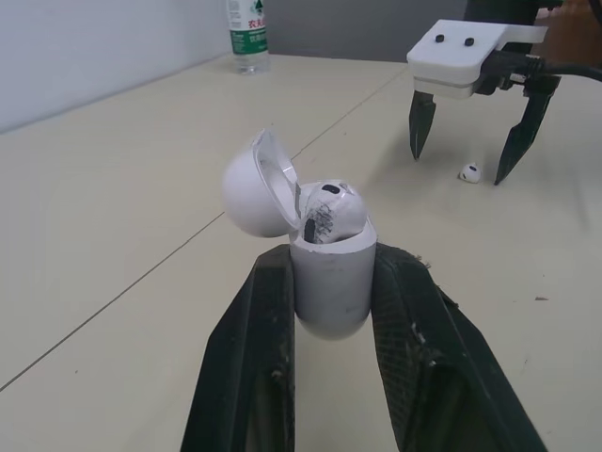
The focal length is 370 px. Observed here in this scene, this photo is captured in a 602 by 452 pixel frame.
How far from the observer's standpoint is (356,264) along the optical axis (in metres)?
0.079

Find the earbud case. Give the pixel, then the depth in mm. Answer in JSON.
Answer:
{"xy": [329, 282], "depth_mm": 80}

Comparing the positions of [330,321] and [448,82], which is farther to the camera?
[448,82]

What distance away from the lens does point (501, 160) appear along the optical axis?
0.308 meters

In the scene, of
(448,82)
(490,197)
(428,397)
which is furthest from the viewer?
(490,197)

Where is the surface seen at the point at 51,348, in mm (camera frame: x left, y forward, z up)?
(150, 218, -73)

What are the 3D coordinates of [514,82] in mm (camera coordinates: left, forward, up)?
(-141, 242, 95)

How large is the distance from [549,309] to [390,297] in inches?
7.32

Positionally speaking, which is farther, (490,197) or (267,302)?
(490,197)

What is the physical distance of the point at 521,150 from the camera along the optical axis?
29.5 centimetres

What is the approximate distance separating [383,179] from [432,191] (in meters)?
0.044

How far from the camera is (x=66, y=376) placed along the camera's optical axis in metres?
0.203

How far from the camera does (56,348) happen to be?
217 millimetres

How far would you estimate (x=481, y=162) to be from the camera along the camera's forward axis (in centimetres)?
34.6

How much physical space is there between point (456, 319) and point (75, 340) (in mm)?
233

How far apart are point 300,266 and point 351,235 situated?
0.042 ft

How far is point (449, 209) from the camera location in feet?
0.949

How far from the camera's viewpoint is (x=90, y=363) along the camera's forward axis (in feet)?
0.685
